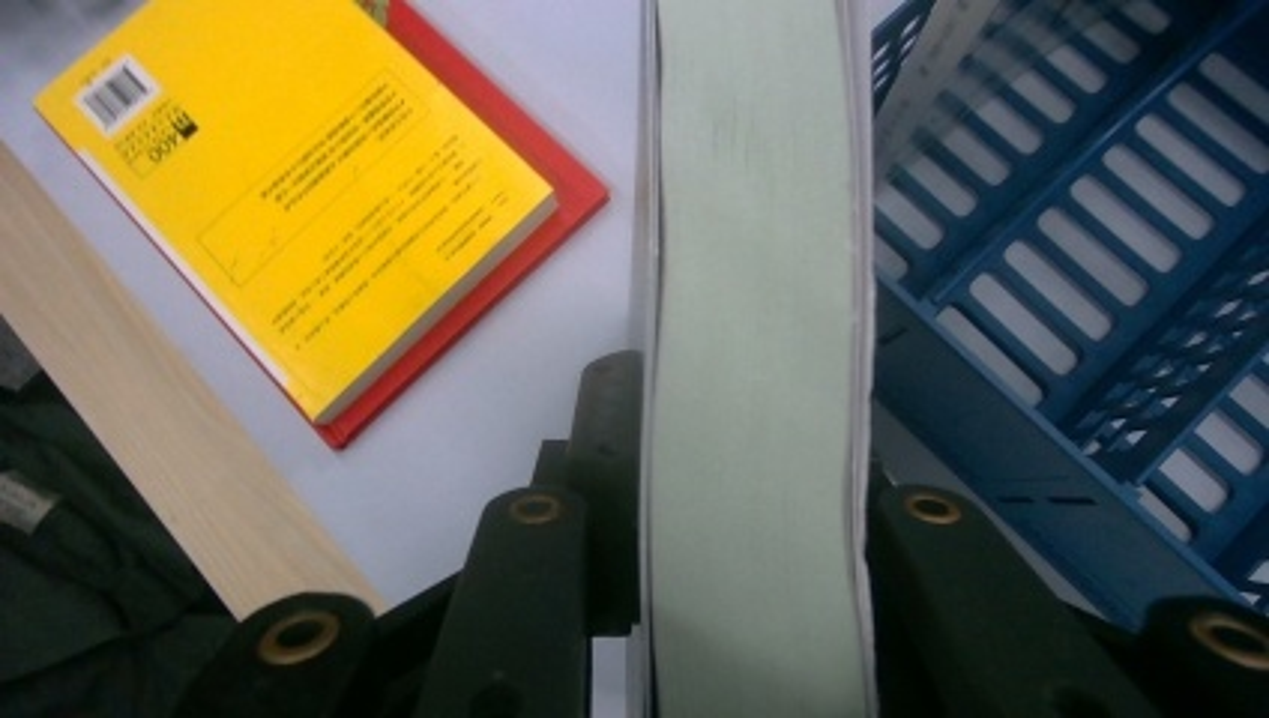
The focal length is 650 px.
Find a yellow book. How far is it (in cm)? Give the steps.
Location: (333, 198)
Edge pixels: (177, 265), (403, 51)
Span in the image = √((403 - 177)² + (265 - 51)²) = 311 px
Real span ≈ 14.3 cm
Distance = focal length × real span / span in the image = 650 × 14.3 / 311 = 29.9 cm
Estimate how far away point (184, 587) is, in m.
0.39
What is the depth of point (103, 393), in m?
0.33
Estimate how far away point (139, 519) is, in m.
0.39
